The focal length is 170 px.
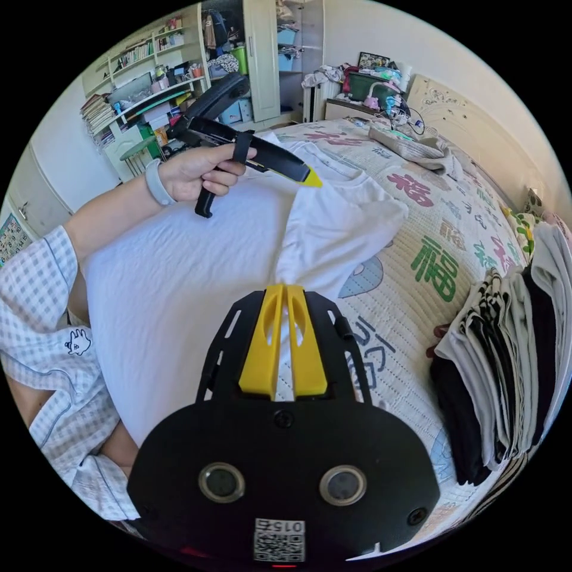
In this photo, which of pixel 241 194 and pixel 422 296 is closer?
pixel 422 296

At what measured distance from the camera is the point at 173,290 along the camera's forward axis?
178mm

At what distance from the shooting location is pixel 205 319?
0.163 meters

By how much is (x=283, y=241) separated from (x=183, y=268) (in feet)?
0.429

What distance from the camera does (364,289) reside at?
16.4 centimetres

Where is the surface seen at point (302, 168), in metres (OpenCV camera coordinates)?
(0.019, -0.143, 0.167)

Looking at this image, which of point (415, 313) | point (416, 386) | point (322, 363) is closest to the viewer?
point (322, 363)

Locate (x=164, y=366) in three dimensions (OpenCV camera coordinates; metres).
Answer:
(-0.134, 0.083, 0.144)

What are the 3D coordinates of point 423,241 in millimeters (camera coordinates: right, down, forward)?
(197, -71, 188)

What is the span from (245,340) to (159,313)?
16.0 cm

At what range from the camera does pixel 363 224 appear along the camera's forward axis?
0.644ft

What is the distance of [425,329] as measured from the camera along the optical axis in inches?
5.67

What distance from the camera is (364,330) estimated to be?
0.148 meters

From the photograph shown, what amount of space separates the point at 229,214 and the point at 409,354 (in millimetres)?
280

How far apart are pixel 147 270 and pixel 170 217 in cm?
10.6

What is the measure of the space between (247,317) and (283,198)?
0.198 metres

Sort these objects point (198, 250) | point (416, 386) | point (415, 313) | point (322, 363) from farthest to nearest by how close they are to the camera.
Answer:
1. point (198, 250)
2. point (415, 313)
3. point (416, 386)
4. point (322, 363)

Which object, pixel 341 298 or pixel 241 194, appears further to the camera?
pixel 241 194

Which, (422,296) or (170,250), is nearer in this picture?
(422,296)

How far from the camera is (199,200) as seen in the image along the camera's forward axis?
0.187 metres

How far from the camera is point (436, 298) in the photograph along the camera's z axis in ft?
0.514

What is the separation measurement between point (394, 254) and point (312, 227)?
0.108m

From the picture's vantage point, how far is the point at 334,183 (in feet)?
0.784
